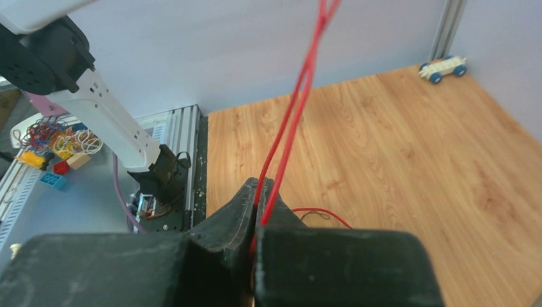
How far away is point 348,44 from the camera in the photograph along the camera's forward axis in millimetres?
740

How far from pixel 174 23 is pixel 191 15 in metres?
0.047

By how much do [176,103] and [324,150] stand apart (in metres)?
0.468

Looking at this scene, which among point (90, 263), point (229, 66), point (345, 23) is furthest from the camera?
point (229, 66)

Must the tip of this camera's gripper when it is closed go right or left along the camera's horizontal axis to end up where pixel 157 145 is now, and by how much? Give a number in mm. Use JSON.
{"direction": "left", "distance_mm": 210}

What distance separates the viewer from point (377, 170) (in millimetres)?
586

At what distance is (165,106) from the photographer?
826 millimetres

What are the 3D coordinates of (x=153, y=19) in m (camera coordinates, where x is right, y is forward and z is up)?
(-0.266, 0.633, 0.308)

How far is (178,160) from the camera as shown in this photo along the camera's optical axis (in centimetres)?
65.6

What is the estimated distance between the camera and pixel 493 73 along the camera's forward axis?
2.061 ft

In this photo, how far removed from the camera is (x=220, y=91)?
2.655ft

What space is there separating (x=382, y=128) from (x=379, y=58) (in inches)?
10.10

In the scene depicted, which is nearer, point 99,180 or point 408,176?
point 408,176

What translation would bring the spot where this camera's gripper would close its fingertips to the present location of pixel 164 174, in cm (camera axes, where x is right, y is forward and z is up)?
(-20.0, 39.5, -2.8)

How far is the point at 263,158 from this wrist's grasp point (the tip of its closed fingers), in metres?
0.517

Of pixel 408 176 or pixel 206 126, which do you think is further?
pixel 206 126

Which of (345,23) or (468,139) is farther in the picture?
(345,23)

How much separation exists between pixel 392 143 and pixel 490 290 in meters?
0.314

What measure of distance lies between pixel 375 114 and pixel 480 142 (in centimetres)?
22.5

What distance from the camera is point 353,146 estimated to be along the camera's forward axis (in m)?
0.636

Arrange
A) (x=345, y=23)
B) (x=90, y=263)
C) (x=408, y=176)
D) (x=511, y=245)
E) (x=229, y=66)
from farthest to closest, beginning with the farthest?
1. (x=229, y=66)
2. (x=345, y=23)
3. (x=408, y=176)
4. (x=511, y=245)
5. (x=90, y=263)

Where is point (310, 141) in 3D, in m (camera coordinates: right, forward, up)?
(0.104, 0.670, 0.025)

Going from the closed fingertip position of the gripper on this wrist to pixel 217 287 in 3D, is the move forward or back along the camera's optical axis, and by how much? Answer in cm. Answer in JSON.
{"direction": "back", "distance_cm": 9.4}

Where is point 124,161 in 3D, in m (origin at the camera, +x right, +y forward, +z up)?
(-0.261, 0.498, -0.017)

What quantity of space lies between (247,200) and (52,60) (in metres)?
0.371

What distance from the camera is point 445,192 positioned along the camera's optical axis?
52.7cm

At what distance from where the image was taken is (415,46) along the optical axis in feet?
2.525
